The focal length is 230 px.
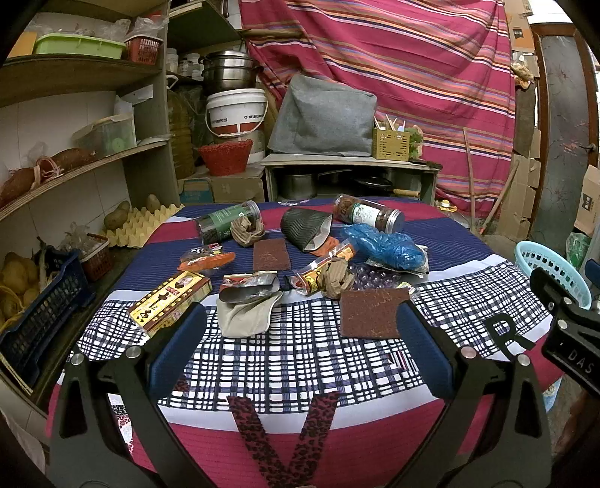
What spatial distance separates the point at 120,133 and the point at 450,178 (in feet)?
5.677

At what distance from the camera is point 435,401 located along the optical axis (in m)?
0.147

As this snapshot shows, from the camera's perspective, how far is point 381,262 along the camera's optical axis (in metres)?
0.313

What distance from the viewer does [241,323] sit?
0.229 m

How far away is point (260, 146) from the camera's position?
3.495 feet

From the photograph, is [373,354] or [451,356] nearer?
[451,356]

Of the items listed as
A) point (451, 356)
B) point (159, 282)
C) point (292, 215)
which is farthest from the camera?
point (292, 215)

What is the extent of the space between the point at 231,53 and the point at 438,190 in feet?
4.710

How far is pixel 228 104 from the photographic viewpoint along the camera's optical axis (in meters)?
0.889

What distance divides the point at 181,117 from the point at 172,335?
3.494ft

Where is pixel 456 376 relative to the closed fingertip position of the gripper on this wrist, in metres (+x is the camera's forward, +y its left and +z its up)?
(-0.076, -0.053, -0.012)

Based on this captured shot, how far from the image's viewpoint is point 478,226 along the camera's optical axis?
1346mm

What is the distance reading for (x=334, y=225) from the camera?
1.575ft

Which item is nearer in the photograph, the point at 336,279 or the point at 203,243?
the point at 336,279

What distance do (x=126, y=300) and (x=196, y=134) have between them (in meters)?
1.002

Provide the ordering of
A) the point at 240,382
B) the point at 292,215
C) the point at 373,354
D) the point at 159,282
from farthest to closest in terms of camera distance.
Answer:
the point at 292,215 > the point at 159,282 > the point at 373,354 > the point at 240,382

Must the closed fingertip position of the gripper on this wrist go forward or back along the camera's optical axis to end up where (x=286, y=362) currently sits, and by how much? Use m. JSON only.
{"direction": "forward", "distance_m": 0.080}

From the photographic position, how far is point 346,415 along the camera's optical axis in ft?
0.500

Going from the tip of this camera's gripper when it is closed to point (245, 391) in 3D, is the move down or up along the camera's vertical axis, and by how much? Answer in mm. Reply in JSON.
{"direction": "down", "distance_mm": 108}

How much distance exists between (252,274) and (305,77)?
3.127 feet

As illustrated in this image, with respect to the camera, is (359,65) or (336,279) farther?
(359,65)

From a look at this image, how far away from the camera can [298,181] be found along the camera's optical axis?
1.010 m

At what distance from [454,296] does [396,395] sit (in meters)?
0.176

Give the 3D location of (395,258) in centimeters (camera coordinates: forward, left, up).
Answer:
(28.6, -12.5, -2.5)

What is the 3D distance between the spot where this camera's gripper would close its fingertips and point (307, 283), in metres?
0.165

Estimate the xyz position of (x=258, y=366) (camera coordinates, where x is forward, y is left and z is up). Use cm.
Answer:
(20.5, 4.2, -12.8)

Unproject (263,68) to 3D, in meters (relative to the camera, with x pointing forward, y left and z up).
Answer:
(1.010, 0.200, 0.933)
